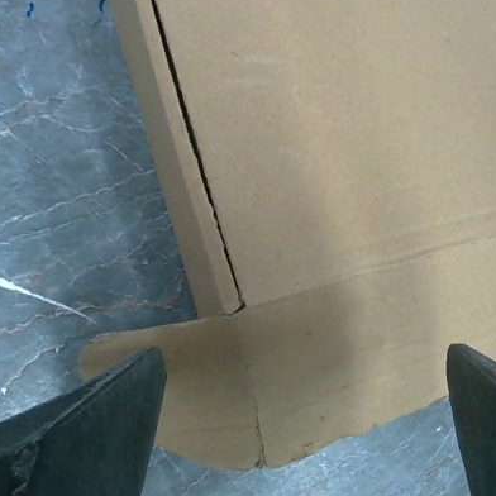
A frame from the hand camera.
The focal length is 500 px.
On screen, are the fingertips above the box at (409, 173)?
no
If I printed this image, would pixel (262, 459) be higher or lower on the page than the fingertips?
lower
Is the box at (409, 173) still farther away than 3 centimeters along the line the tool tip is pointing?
yes
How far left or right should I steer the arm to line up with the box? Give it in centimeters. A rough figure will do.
right: 4 centimeters
